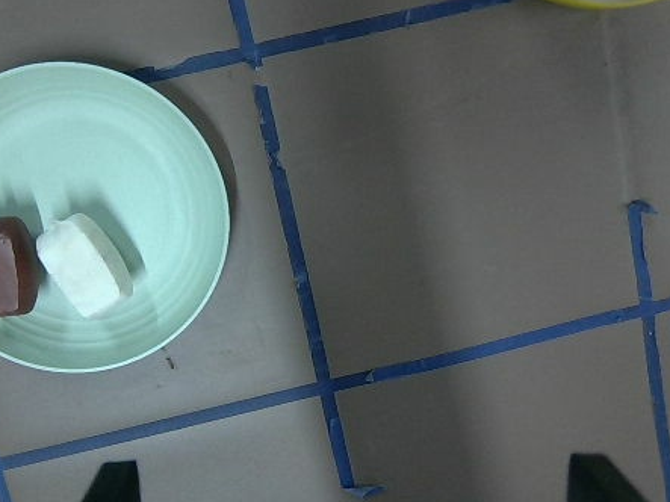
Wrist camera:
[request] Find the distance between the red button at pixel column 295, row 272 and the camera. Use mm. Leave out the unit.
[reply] not found
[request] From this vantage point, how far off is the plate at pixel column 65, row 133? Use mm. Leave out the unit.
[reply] 442
